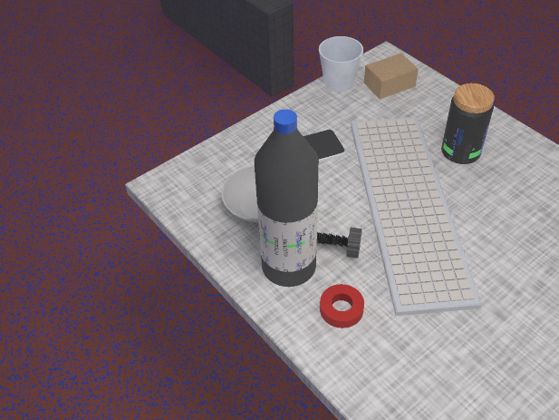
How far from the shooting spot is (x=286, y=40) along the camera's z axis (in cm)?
249.2

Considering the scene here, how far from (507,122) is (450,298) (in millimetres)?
452

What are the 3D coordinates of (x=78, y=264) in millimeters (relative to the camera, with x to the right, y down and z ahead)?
(-630, 170, 2109)

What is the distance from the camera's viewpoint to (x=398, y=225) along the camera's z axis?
1.117 metres

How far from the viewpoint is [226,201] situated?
1144mm

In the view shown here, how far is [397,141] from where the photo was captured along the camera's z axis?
125.3 centimetres

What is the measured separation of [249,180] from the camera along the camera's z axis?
1195 mm

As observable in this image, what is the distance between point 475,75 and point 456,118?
164.0 centimetres

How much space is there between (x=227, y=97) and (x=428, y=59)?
84.0 cm

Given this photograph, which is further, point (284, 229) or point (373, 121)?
point (373, 121)

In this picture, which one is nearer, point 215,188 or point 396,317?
point 396,317

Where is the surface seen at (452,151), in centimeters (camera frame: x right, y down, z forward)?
(31.1, -10.4, 121.4)

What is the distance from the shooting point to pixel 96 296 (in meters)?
2.027

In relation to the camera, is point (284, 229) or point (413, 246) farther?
point (413, 246)

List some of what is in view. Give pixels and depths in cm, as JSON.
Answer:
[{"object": "keyboard", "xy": [412, 219], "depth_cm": 112.4}, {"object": "bottle", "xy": [287, 202], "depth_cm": 91.4}, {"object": "cup", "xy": [340, 71], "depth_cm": 132.9}]

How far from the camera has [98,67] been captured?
278.7cm

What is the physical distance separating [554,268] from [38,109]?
2.123 metres

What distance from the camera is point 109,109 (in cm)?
260.7
